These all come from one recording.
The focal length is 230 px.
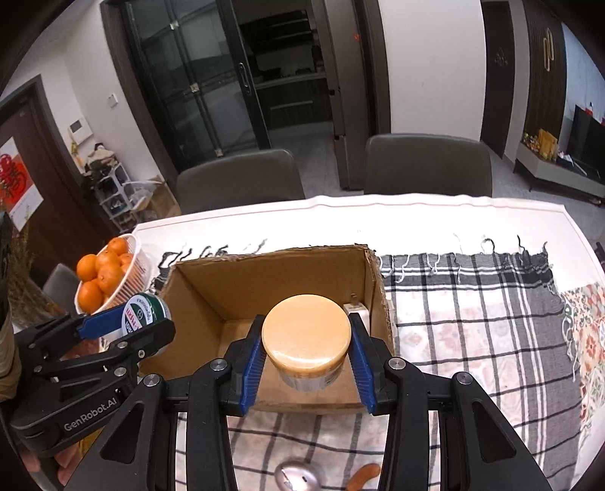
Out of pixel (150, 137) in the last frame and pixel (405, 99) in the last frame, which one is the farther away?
Pixel (150, 137) in the last frame
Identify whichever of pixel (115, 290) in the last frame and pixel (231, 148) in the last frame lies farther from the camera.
Pixel (231, 148) in the last frame
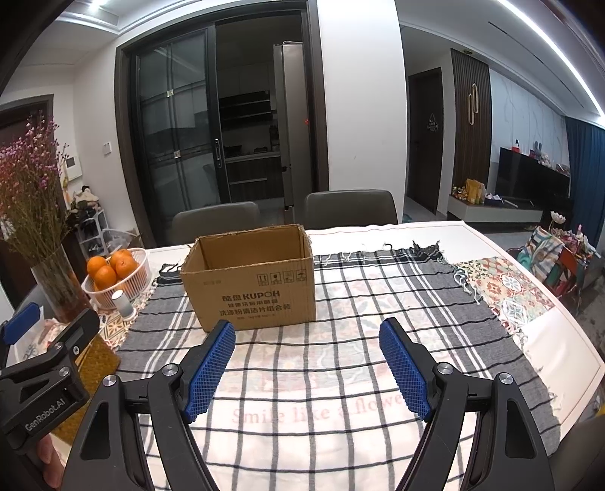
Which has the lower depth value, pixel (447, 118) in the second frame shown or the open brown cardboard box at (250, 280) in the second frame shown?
The open brown cardboard box at (250, 280) in the second frame shown
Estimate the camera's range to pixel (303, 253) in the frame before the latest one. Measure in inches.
Roughly 9.1 inches
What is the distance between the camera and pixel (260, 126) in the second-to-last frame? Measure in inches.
Roughly 48.6 inches
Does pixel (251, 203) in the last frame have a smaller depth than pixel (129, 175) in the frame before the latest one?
Yes
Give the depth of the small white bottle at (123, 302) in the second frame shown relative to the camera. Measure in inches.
Roughly 17.5 inches
